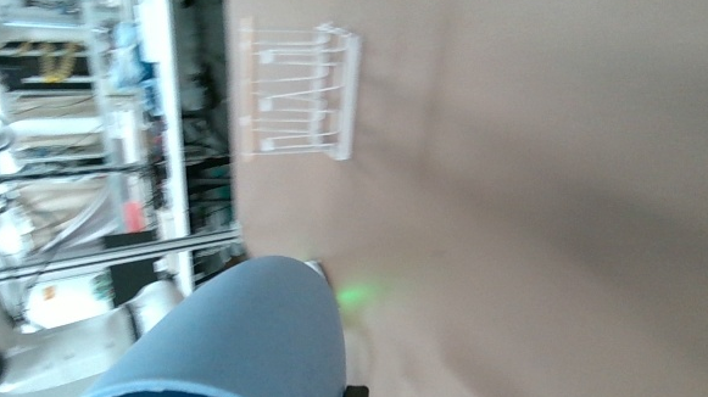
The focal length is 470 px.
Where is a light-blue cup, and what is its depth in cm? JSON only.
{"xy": [238, 374], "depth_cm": 11.3}
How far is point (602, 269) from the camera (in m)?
0.502
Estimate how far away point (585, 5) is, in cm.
46.9
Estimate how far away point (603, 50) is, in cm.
46.3
